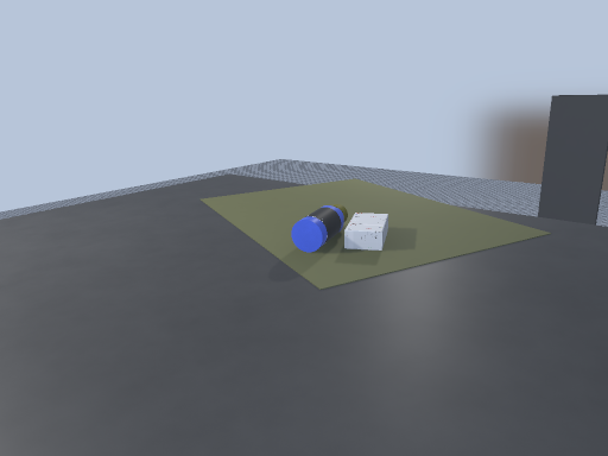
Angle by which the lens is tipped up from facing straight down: 73°
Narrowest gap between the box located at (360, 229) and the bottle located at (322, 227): 1.0 cm
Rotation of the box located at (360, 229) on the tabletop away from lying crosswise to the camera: 75°
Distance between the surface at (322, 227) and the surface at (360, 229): 4.9 cm
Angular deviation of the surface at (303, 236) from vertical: 0°
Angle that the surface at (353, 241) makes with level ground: 90°
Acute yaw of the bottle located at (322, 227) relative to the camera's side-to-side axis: 65°
